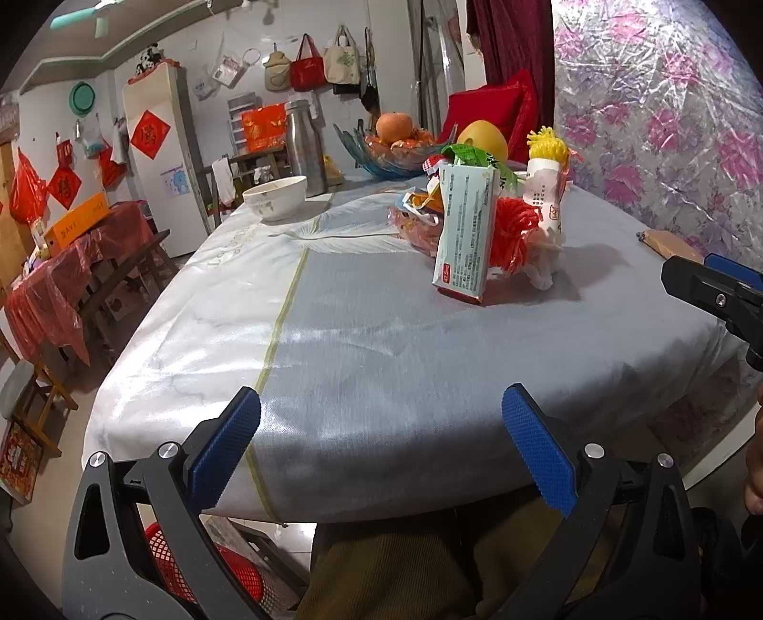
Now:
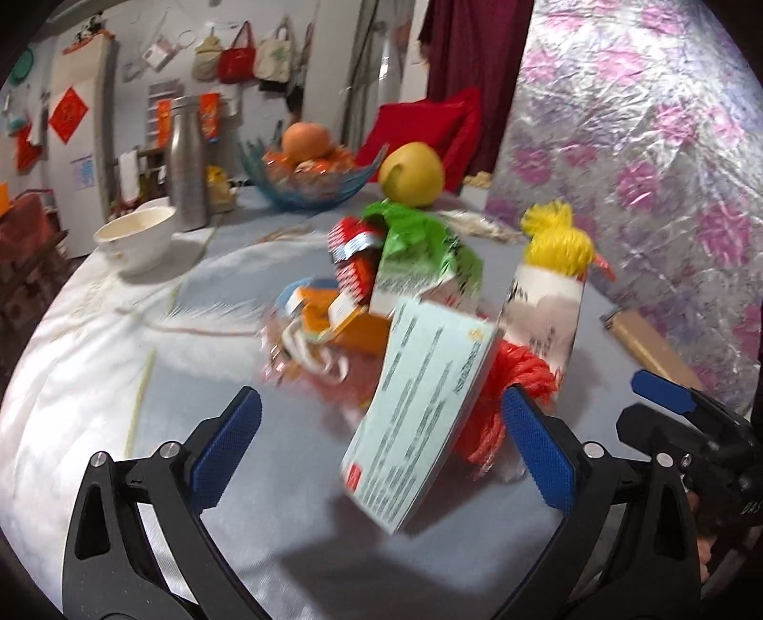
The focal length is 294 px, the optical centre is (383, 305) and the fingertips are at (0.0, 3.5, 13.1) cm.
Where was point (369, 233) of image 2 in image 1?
[444, 159]
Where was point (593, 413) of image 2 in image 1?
[615, 277]
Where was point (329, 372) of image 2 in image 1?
[430, 220]
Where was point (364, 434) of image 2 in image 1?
[445, 243]
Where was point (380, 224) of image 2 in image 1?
[451, 155]
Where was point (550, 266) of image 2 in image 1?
[540, 157]
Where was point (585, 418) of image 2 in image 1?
[607, 279]
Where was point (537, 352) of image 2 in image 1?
[538, 198]
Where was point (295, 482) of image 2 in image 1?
[408, 290]
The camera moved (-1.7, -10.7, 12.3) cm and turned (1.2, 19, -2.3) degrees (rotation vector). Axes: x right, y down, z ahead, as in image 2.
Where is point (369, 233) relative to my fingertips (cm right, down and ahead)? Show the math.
Same point in image 1: (444, 159)
Lens distortion: too large to triangulate
Depth by eye ≈ 17.1 cm
Right of the camera = (x − centre x) × depth ÷ focal length = (369 − 383) × 17.1 ÷ 294 = -0.8 cm
Down from the camera = (y − centre y) × depth ÷ focal length = (233 − 305) × 17.1 ÷ 294 = -4.2 cm
From the fingertips = (right, down, depth) − fingertips = (-0.8, -4.2, 17.1) − (0.0, 3.5, 13.1) = (-0.8, -7.7, 4.0) cm
Between the fingers? no
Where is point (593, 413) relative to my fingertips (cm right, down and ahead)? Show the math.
Same point in image 1: (615, 277)
Lens distortion: too large to triangulate
Depth by eye ≈ 19.1 cm
Right of the camera ≈ 18.0 cm
Down from the camera ≈ 9.2 cm
From the fingertips = (right, down, depth) − fingertips = (18.0, 9.2, 19.1) − (0.0, 3.5, 13.1) = (18.0, 5.7, 6.0) cm
Between the fingers? no
